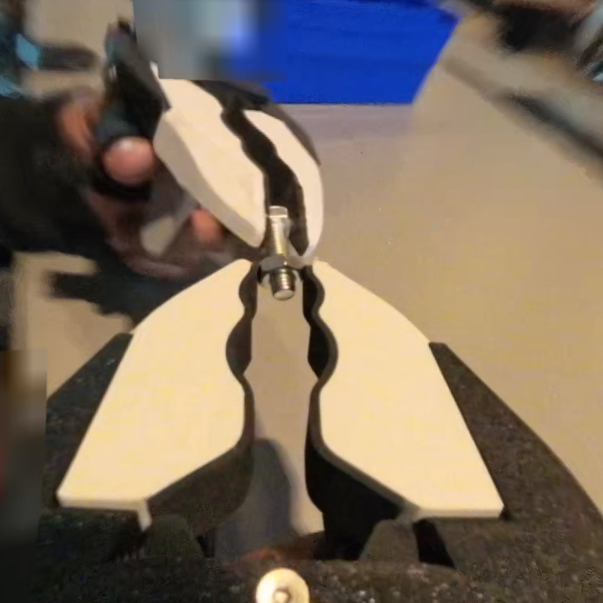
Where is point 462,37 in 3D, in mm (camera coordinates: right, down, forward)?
(285, -479, 790)

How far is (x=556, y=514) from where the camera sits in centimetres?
6.3

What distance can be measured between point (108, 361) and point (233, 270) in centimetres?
4.2

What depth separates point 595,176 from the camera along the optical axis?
0.489 m

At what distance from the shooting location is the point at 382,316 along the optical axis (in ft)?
0.331

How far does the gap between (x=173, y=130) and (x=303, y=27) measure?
32.8 cm

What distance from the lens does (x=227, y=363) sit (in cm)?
8.5

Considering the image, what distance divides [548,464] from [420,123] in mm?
491

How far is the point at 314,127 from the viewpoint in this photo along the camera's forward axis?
439 millimetres

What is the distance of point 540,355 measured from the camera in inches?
11.23

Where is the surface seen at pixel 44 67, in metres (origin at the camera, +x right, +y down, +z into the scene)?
(-0.253, -0.229, 0.404)

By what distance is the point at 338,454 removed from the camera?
0.228 ft

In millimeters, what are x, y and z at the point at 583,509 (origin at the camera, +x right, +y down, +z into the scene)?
(39, 29, 64)

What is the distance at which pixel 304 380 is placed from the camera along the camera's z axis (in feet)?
0.779

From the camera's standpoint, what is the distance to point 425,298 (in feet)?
0.982
